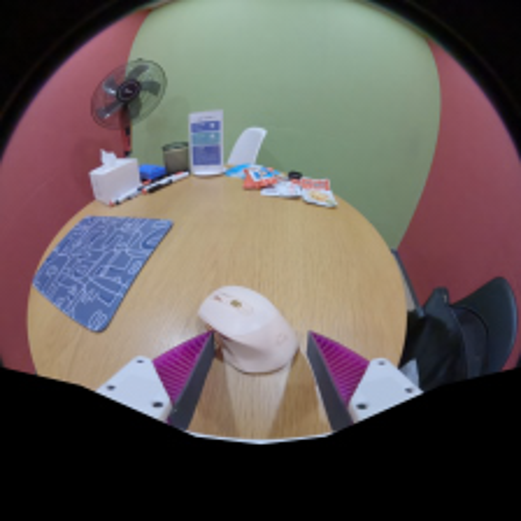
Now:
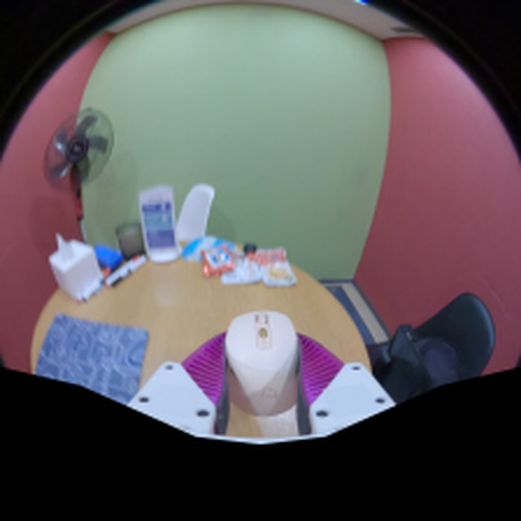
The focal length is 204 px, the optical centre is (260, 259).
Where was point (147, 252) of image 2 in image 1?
[191, 168]
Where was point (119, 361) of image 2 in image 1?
[132, 245]
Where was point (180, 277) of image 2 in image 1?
[219, 187]
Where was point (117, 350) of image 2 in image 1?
[135, 236]
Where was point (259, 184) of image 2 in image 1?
[313, 134]
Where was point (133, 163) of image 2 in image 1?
[186, 107]
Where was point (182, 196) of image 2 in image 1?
[235, 138]
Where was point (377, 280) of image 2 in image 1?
[421, 255]
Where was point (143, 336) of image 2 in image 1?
[166, 225]
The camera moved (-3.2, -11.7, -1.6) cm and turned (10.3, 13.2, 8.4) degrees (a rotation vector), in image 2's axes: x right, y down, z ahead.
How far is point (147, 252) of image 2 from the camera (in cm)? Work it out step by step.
Same point in image 1: (191, 168)
Lens distortion: too large to triangulate
Estimated depth: about 53.3 cm
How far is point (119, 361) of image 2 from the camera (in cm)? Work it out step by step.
Same point in image 1: (132, 245)
Lens distortion: too large to triangulate
Estimated depth: about 25.3 cm
